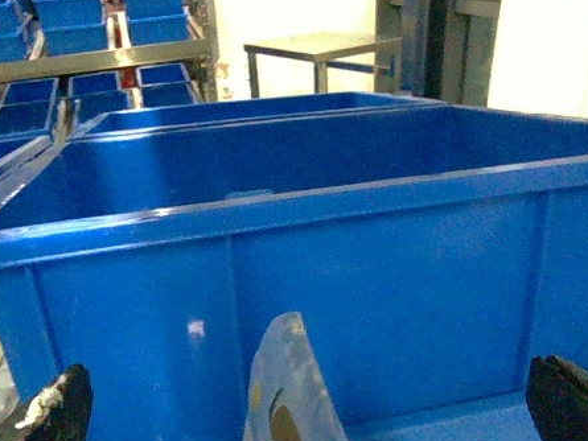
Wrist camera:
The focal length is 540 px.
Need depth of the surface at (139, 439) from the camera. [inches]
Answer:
Maybe 12.1 in.
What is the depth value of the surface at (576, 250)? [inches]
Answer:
13.5 in, roughly.
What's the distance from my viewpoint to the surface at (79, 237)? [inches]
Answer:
I'd estimate 10.1 in.
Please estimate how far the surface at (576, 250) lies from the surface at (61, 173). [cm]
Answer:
44.4 cm
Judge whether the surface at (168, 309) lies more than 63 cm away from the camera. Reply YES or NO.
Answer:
NO
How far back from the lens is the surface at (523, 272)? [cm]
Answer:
About 33.6 cm.
